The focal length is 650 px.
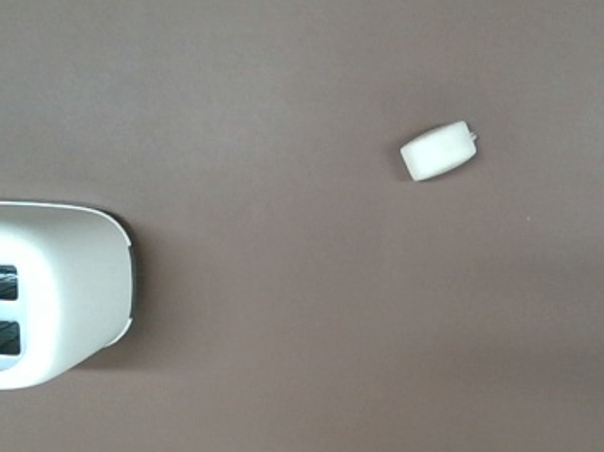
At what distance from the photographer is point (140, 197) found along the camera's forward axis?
0.64 m

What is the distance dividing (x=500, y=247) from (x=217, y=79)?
307 millimetres

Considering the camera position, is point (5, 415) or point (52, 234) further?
point (5, 415)

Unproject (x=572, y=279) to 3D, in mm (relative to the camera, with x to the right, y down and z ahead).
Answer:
(259, 51, 602)

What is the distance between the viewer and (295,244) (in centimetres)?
62.6

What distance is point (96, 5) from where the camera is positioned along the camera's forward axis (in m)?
0.63

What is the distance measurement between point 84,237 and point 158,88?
0.525 feet

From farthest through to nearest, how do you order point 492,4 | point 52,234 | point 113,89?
point 113,89 > point 492,4 > point 52,234

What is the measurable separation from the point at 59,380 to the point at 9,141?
237mm

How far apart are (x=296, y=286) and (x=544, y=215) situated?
9.59 inches

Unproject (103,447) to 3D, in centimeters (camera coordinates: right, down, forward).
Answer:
(-20.2, 22.7, 66.2)

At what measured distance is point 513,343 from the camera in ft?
2.01

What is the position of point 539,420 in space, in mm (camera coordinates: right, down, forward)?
(235, 193, 615)

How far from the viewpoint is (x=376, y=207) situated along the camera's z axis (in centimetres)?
61.6

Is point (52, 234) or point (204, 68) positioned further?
point (204, 68)

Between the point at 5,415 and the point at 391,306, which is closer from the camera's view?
the point at 391,306

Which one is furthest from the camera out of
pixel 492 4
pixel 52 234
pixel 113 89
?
pixel 113 89

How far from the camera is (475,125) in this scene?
601 mm

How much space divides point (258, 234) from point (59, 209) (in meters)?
0.18

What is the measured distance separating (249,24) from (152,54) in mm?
94

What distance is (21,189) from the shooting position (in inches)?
25.53

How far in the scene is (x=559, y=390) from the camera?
611 millimetres

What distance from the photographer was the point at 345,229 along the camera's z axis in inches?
24.42
